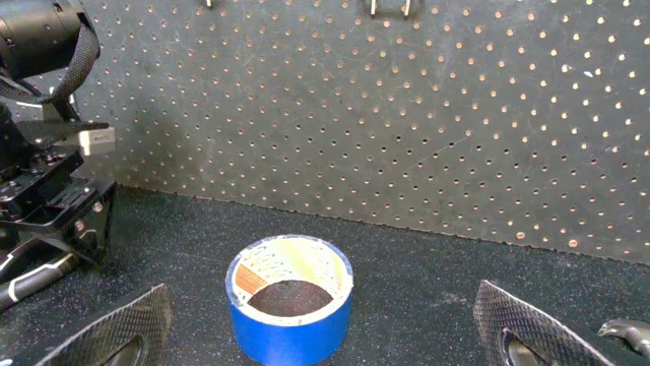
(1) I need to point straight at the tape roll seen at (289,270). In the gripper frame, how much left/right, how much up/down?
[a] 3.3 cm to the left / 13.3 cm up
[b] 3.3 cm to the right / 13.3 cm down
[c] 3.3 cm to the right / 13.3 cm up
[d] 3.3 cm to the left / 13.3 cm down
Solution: [d]
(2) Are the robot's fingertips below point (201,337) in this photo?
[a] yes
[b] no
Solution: [b]
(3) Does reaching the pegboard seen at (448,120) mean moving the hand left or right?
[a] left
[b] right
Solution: [b]
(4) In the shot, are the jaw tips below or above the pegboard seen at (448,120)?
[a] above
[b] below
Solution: [b]
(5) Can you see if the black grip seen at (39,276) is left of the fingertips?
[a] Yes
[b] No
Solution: [a]
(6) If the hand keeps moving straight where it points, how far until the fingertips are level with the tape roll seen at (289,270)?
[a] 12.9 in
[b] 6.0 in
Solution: [b]
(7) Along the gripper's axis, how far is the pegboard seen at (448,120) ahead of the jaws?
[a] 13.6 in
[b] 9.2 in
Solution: [b]
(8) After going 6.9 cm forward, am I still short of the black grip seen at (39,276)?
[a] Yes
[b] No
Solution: [a]
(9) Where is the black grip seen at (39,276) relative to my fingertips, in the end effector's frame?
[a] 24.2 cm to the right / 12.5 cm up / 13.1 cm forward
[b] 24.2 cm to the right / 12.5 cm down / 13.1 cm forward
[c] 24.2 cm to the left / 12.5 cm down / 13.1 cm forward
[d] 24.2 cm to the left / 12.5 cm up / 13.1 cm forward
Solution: [c]
